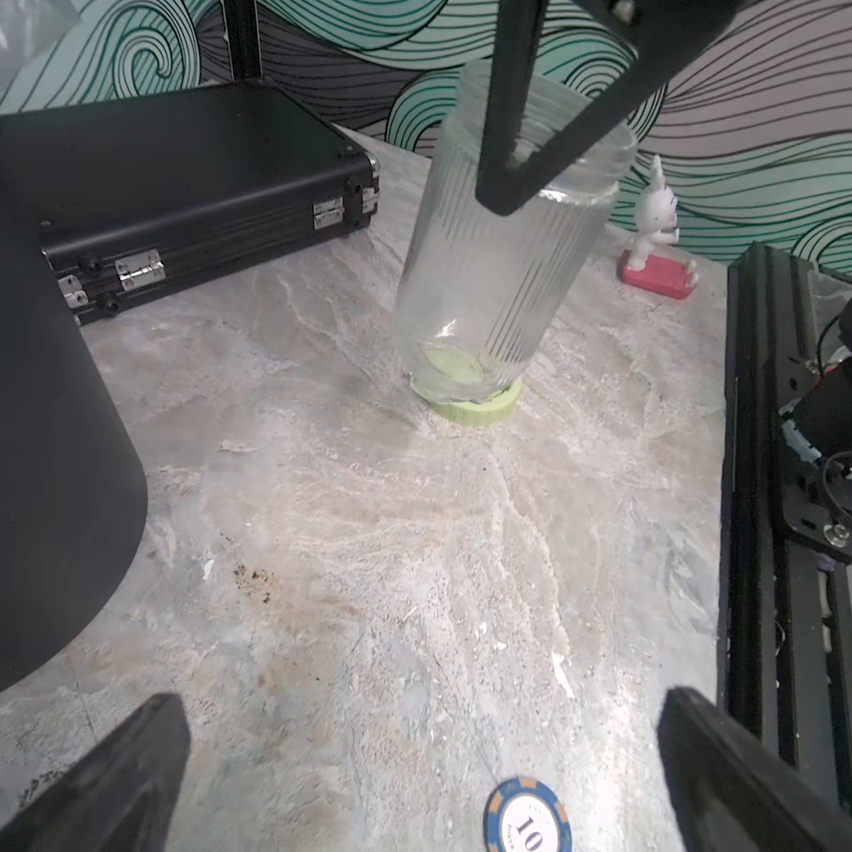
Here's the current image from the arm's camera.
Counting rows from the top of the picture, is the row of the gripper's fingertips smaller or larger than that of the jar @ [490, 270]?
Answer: The row number is larger for the gripper's fingertips.
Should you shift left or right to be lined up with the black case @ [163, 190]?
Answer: Looks like left.
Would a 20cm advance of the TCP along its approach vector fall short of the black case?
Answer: Yes
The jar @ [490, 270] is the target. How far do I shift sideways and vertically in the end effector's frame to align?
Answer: It's 2.9cm right and 5.4cm up in the gripper's frame.
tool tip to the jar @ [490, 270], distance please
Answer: Around 16.2cm, I'd say.
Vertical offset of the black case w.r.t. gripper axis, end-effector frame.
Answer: 7.9cm up relative to the gripper axis.
